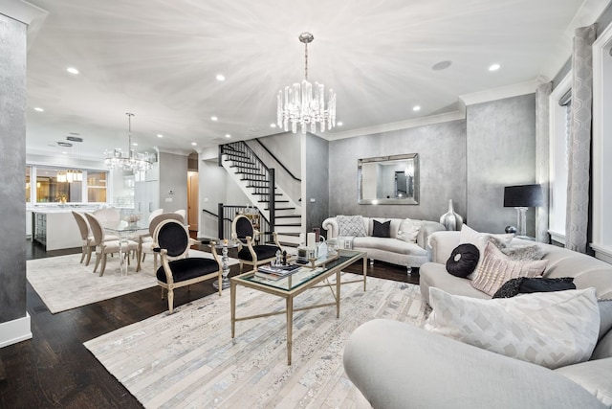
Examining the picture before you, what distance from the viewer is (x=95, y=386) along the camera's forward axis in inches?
62.7

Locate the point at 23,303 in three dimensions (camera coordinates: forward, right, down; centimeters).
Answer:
(212, -246, 86)

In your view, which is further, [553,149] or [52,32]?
[553,149]

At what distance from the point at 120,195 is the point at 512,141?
1184 cm

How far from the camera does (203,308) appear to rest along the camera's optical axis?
2693 millimetres

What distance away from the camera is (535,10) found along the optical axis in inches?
88.5

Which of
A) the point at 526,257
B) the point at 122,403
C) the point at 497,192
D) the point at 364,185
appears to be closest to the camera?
the point at 122,403

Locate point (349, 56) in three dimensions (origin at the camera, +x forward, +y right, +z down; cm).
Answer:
(292, 52, -178)

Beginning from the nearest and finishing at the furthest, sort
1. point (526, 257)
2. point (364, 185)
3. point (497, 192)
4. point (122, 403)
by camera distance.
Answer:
point (122, 403) → point (526, 257) → point (497, 192) → point (364, 185)

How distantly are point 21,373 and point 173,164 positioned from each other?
747 cm

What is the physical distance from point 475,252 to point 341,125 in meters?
4.09

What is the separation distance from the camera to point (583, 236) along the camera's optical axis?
7.13 ft

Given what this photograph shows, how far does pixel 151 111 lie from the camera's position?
475 cm

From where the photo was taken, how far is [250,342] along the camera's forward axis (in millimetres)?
2070

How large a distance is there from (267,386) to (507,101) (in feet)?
16.2

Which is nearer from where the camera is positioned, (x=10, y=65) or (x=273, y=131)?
(x=10, y=65)

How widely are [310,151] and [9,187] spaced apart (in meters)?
4.66

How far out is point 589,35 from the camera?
214 cm

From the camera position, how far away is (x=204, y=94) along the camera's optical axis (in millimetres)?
3984

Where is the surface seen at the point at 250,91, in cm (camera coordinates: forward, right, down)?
(388, -89, -180)

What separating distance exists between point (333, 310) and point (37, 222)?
860cm

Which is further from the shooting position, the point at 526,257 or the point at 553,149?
the point at 553,149

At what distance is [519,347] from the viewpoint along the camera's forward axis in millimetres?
735
